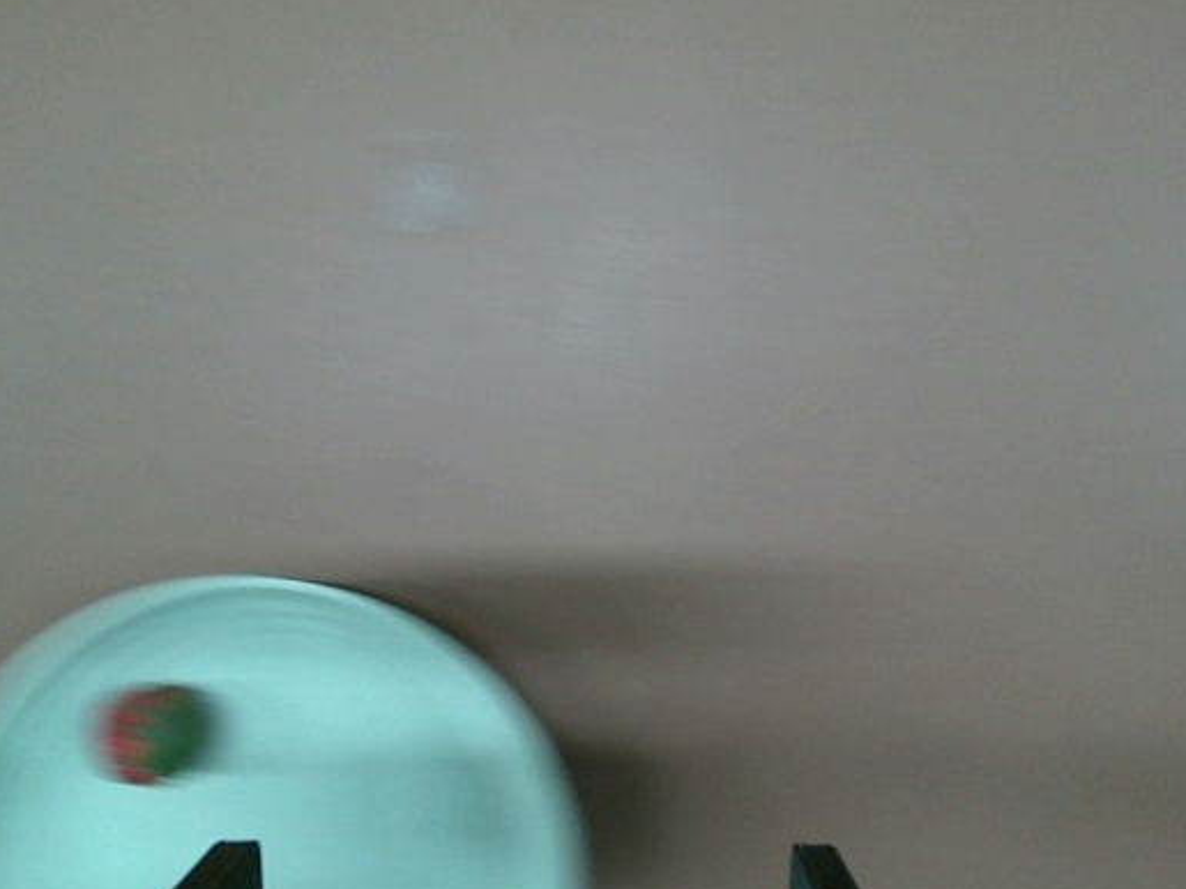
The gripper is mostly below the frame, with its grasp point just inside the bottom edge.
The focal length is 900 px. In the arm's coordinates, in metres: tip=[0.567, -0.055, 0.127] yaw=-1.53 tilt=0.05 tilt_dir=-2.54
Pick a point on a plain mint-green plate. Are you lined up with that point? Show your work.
Plain mint-green plate: at (397, 786)
Going straight down, the gripper lands at: (544, 660)
Offset right in the picture ≈ -0.050 m
Offset up in the picture ≈ -0.040 m
Picture right, in the arm's axes = (cos(yaw), sin(yaw)) = (cos(-1.53), sin(-1.53)) = (0.041, -0.999)
Picture up, in the arm's axes = (-sin(yaw), cos(yaw)) = (0.999, 0.041)
Move = offset right × picture right + offset up × picture up = -0.050 × (0.041, -0.999) + (-0.040) × (0.999, 0.041) = (-0.042, 0.048) m
Goal = tip + move = (0.567, -0.055) + (-0.042, 0.048) = (0.525, -0.007) m
Distance to move = √((-0.042)² + 0.048²) = 0.064 m
Lined up (within 0.02 m)? 0.064 ≥ 0.02, so no
